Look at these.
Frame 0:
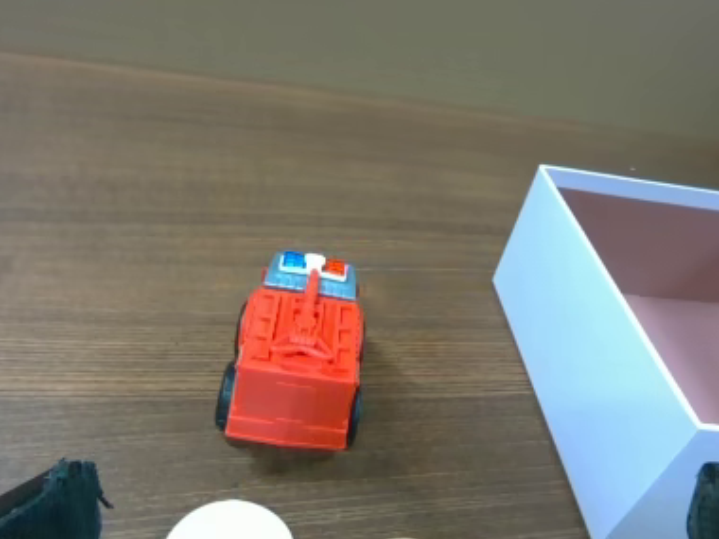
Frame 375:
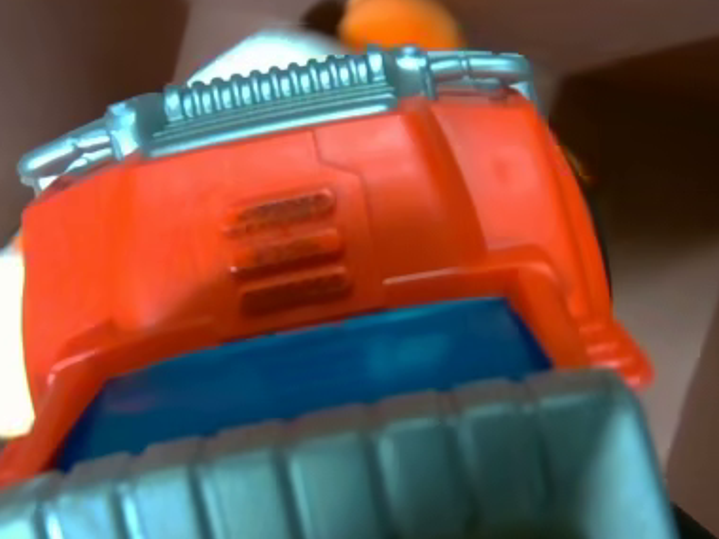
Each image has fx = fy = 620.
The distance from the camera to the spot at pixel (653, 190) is 7 inches.
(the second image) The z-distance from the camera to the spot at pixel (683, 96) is 7 inches.
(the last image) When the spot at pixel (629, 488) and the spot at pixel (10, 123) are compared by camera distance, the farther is the spot at pixel (10, 123).
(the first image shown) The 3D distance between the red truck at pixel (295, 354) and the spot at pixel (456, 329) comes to 6 inches.
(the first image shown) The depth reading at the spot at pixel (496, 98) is 25 inches.
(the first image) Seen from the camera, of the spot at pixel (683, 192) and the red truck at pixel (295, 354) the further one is the spot at pixel (683, 192).
